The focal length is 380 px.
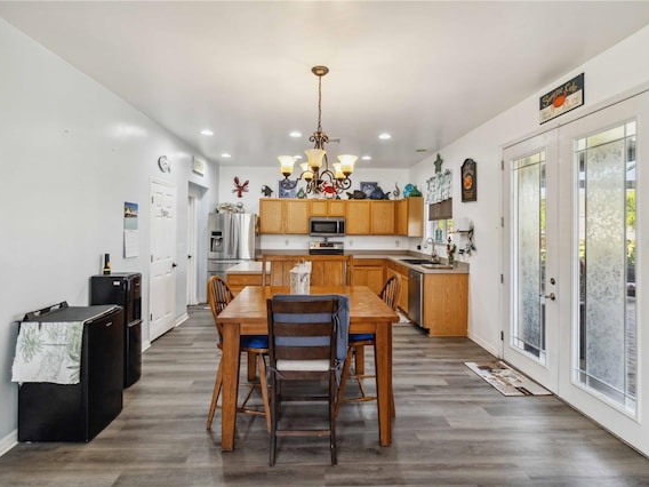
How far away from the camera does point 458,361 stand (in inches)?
156

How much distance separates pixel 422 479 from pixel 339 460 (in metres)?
0.48

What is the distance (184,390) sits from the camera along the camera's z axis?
321 centimetres

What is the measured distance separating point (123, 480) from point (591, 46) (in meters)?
3.93

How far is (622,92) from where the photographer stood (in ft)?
8.14

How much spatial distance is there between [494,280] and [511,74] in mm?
2154

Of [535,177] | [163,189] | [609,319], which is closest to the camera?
[609,319]

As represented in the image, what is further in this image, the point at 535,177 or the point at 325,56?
the point at 535,177

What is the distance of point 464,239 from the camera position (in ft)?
16.5

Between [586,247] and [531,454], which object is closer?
[531,454]

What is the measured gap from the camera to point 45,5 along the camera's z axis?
212 cm

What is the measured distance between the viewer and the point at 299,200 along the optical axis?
7.16 metres

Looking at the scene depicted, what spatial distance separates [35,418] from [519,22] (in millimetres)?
3844

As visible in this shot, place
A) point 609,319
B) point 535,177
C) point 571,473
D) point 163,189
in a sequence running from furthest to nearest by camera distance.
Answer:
point 163,189, point 535,177, point 609,319, point 571,473

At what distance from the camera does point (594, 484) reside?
2072 millimetres

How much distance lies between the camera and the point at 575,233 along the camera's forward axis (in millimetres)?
2937

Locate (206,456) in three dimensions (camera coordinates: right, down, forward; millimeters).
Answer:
(-715, 1287, 2274)

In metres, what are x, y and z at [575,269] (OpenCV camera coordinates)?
(1.94, 0.20, 2.94)

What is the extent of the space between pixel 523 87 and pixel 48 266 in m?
4.03

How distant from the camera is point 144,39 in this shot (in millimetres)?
2488

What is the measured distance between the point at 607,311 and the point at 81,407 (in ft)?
11.7

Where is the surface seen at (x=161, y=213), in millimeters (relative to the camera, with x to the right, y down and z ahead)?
(-2028, -376, 4682)

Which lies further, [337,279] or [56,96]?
[337,279]
